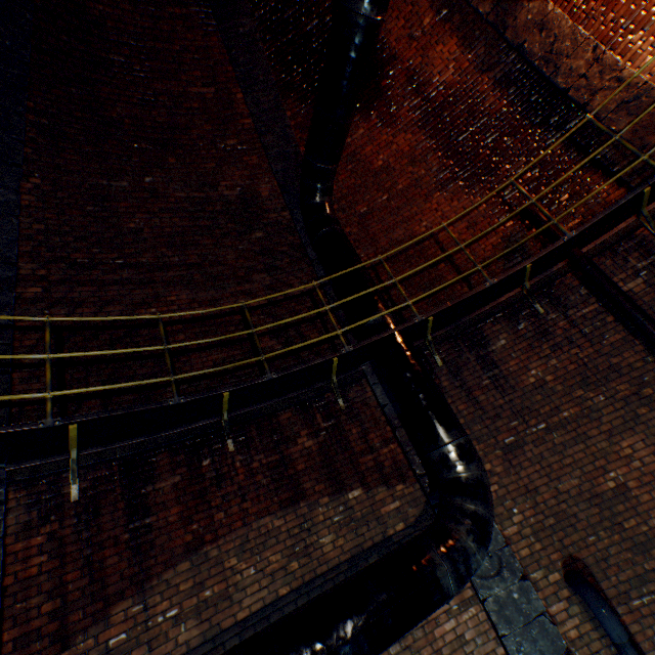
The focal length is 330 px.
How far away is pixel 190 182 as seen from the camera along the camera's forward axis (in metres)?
6.20

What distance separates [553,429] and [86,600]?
6.28 meters

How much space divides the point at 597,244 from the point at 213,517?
23.1 feet

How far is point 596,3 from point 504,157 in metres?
2.31

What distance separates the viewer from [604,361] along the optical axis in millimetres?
4961

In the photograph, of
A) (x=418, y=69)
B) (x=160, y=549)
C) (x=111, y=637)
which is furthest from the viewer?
(x=418, y=69)

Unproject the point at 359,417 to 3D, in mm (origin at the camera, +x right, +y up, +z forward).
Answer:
(538, -1493, 5461)

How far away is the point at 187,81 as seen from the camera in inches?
239

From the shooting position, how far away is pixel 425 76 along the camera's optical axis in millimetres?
6301

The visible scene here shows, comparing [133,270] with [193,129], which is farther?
[193,129]

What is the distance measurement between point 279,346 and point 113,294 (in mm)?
2812

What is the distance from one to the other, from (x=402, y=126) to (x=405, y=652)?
8.45m

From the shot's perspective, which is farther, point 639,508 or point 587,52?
point 587,52

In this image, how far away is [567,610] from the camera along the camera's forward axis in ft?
13.7

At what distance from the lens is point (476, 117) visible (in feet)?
20.3

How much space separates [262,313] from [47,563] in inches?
165

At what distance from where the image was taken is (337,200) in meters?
6.75

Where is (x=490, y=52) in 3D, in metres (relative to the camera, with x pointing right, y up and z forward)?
(2.93, 4.94, 5.89)

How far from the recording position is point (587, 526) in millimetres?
4461

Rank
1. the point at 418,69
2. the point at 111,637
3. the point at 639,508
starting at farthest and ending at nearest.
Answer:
the point at 418,69 → the point at 639,508 → the point at 111,637

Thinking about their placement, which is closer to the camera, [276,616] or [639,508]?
[276,616]

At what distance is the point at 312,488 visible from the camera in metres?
4.84

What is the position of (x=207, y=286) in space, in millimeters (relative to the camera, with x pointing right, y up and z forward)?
(-2203, 759, 6000)
